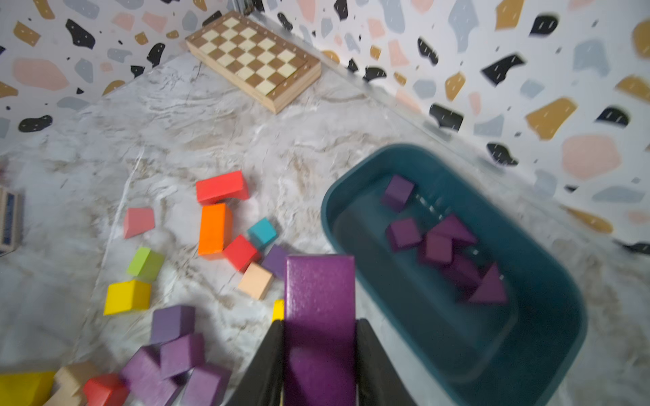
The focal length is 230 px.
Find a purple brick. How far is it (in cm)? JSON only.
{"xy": [319, 285], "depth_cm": 8.8}
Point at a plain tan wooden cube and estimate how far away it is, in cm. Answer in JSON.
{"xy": [258, 278], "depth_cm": 26.0}
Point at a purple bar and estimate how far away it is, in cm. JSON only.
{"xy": [274, 263], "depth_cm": 27.1}
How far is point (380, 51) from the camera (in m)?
0.39
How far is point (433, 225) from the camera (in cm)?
29.8
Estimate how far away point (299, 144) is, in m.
0.36
